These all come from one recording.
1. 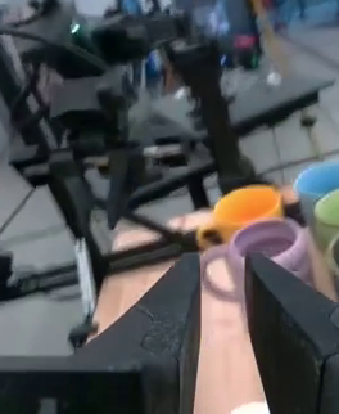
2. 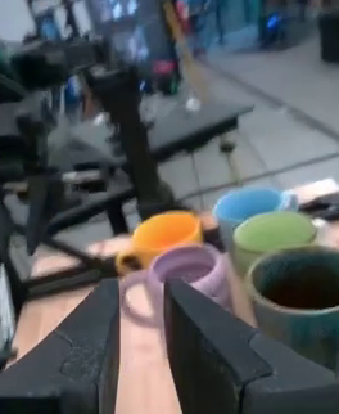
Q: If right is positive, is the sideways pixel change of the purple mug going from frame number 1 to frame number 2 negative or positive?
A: negative
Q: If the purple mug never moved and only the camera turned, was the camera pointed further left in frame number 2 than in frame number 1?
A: no
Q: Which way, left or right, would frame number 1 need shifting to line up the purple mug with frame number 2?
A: left
